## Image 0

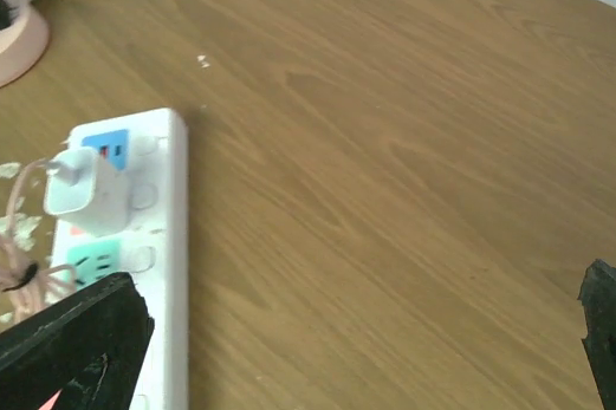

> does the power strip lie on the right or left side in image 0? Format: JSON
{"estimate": "left"}
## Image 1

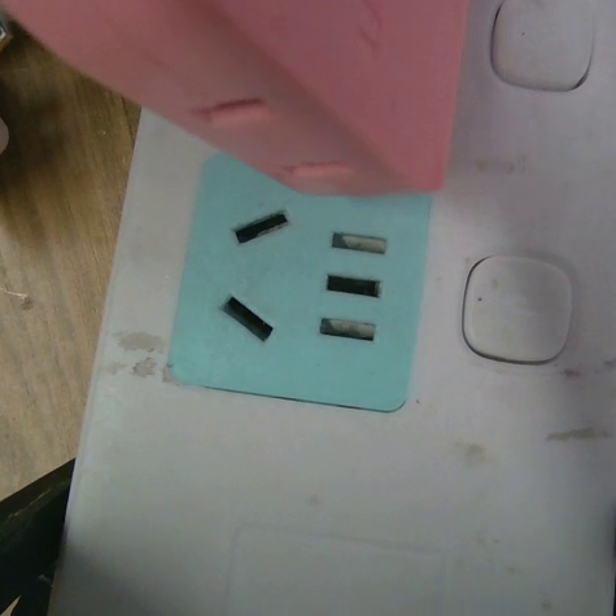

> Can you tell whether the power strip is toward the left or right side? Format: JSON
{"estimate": "right"}
